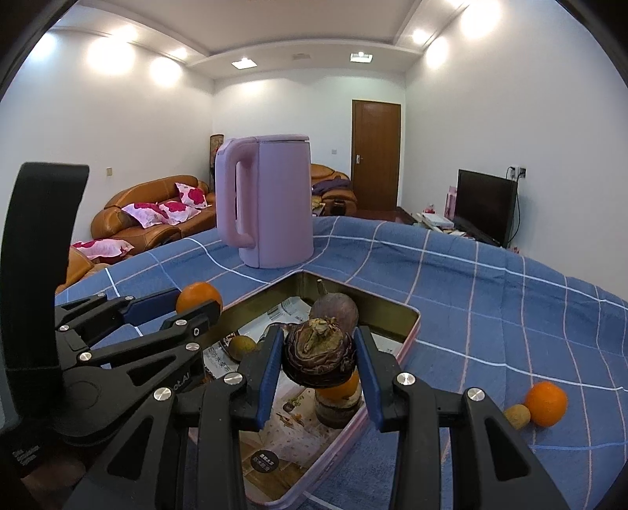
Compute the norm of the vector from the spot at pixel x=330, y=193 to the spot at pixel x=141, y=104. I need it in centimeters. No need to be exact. about 299cm
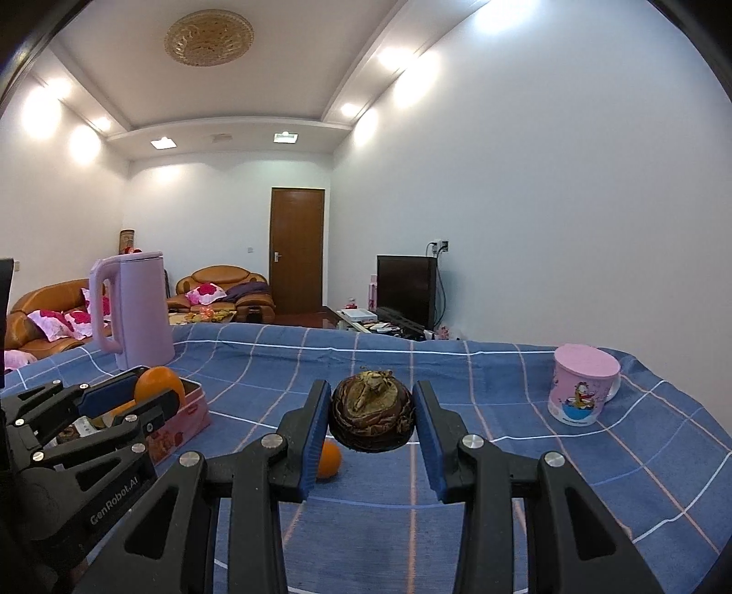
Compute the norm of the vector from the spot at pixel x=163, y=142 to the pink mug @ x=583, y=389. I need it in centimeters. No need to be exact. about 491cm
